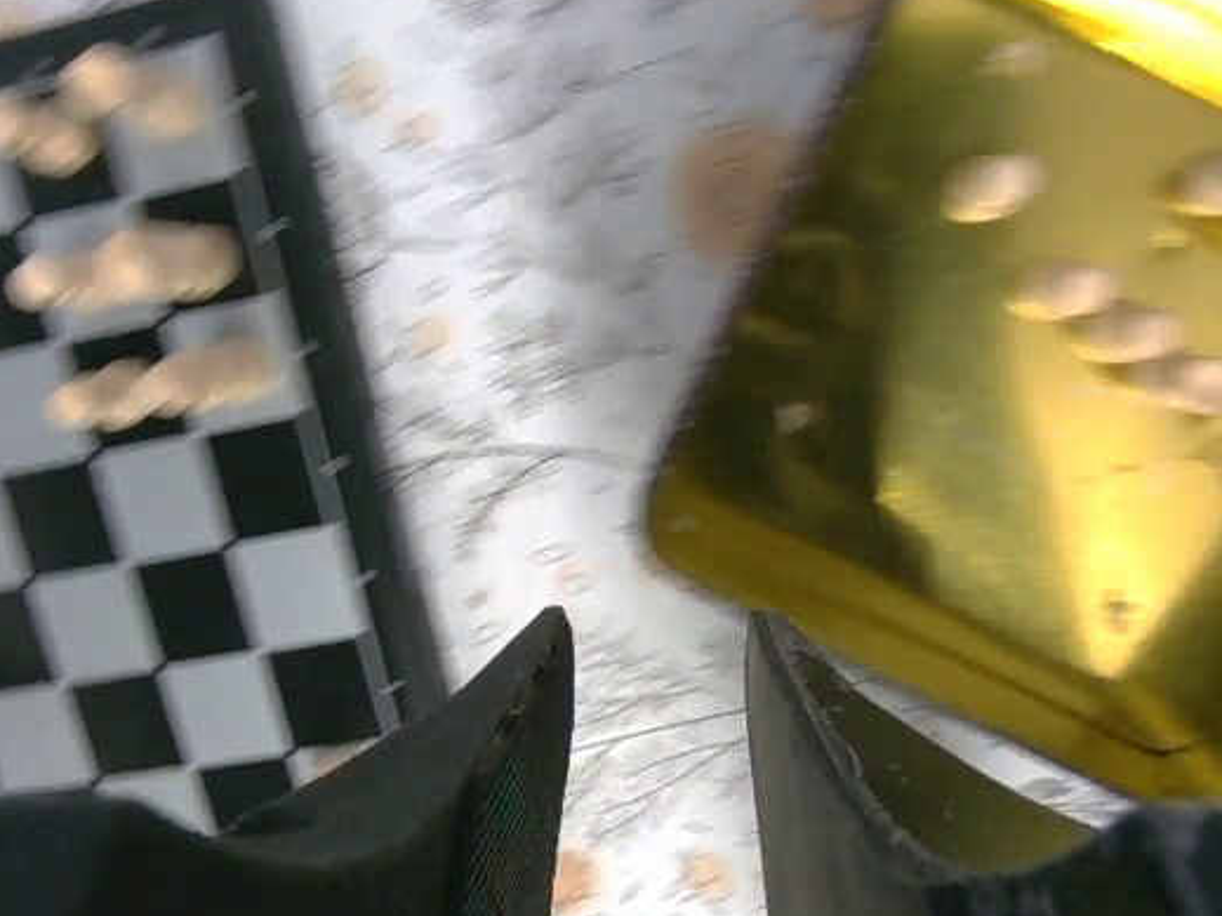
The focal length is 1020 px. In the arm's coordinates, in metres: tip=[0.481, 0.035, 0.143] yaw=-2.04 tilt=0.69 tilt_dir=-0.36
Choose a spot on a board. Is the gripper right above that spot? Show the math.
Board: pixel (22, 606)
Going straight down, the gripper lands at: (710, 480)
Offset right in the image ≈ -0.198 m
Offset up in the image ≈ -0.036 m
Image right, in the arm's axes = (cos(yaw), sin(yaw)) = (cos(-2.04), sin(-2.04)) = (-0.452, -0.892)
Image up, in the arm's axes = (-sin(yaw), cos(yaw)) = (0.892, -0.452)
Move = offset right × image right + offset up × image up = -0.198 × (-0.452, -0.892) + (-0.036) × (0.892, -0.452) = (0.057, 0.193) m
New position = tip + move = (0.481, 0.035) + (0.057, 0.193) = (0.538, 0.228) m
Length of the move = √(0.057² + 0.193²) = 0.201 m
Lined up (within 0.02 m)? 0.201 ≥ 0.02, so no
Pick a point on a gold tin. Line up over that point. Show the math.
Gold tin: pixel (1006, 528)
Going straight down, the gripper lands at: (710, 480)
Offset right in the image ≈ 0.081 m
Offset up in the image ≈ -0.013 m
Image right, in the arm's axes = (cos(yaw), sin(yaw)) = (cos(-2.04), sin(-2.04)) = (-0.452, -0.892)
Image up, in the arm's axes = (-sin(yaw), cos(yaw)) = (0.892, -0.452)
Move = offset right × image right + offset up × image up = 0.081 × (-0.452, -0.892) + (-0.013) × (0.892, -0.452) = (-0.048, -0.066) m
New position = tip + move = (0.481, 0.035) + (-0.048, -0.066) = (0.433, -0.031) m
Length of the move = √((-0.048)² + (-0.066)²) = 0.082 m
Lined up already (within 0.02 m)? 0.082 ≥ 0.02, so no
